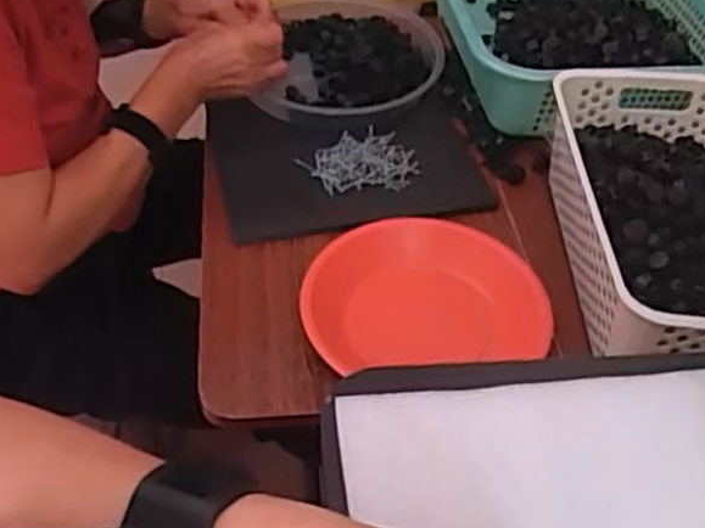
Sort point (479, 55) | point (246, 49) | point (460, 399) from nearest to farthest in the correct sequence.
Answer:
point (460, 399), point (246, 49), point (479, 55)

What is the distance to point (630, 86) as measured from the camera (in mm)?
823

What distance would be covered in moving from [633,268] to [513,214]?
184 millimetres

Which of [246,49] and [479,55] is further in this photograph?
[479,55]

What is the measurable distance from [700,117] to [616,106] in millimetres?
82

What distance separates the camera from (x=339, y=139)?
862 mm

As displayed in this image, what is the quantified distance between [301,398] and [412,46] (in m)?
0.462

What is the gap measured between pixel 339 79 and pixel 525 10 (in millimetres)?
308

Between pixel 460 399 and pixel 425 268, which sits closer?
pixel 460 399

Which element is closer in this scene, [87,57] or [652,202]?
[652,202]

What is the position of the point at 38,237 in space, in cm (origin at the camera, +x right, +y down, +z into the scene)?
(-25.8, -2.2, 71.6)

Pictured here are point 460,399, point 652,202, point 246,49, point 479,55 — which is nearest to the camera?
point 460,399

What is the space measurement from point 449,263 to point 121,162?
0.293 metres

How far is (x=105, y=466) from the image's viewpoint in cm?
32.8

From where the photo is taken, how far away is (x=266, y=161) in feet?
2.781

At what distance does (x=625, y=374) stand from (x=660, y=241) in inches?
11.59

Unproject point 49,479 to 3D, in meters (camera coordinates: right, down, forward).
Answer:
(-0.110, 0.078, 0.323)

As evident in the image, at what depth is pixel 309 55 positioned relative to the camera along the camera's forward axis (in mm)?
991

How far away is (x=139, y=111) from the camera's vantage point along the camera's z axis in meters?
0.776

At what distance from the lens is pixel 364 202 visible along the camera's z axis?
2.680 feet

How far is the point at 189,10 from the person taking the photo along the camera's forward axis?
2.923 feet

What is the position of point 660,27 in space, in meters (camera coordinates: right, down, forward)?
(0.361, -0.278, 1.011)

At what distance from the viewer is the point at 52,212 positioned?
0.716 metres
